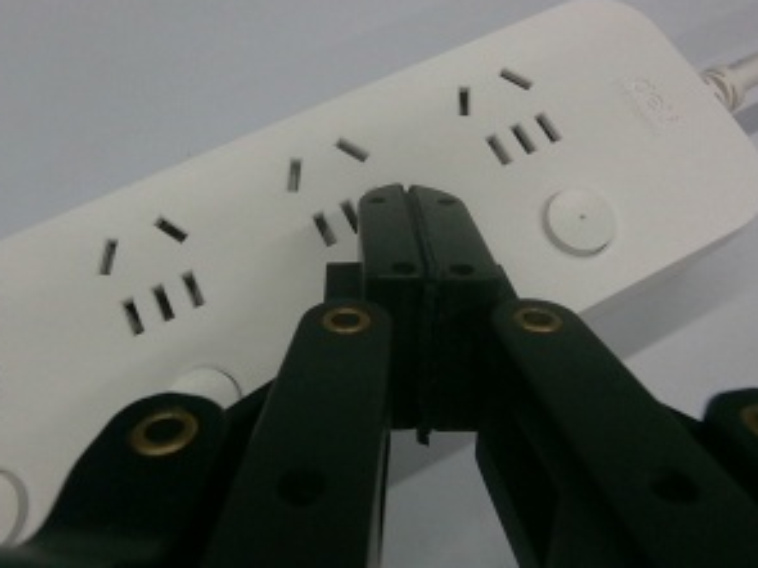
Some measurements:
What's the z-distance of the round button @ (581,224) from the camera? Answer in metres. Leave out the unit.
0.11
narrower than 0.03 meters, the round button @ (581,224)? Return a boolean.
true
